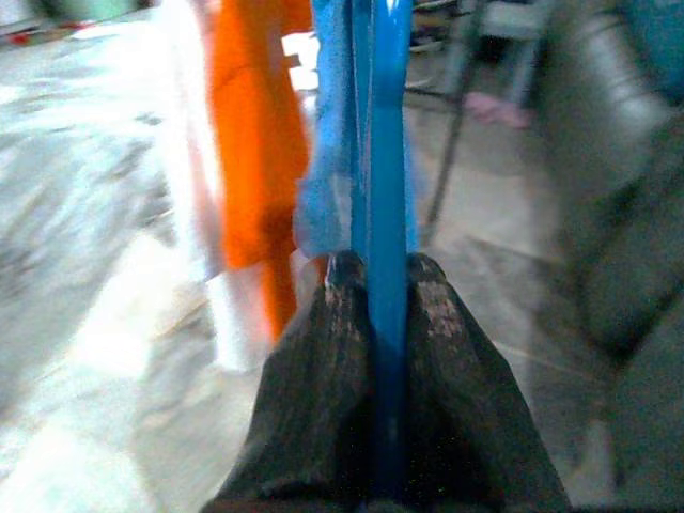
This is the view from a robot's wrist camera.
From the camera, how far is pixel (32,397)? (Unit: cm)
84.3
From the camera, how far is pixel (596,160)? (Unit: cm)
89.6
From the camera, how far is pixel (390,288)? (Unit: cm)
7.2
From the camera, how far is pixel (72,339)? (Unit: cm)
92.8
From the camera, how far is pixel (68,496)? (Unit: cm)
73.4
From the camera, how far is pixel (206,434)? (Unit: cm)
80.0
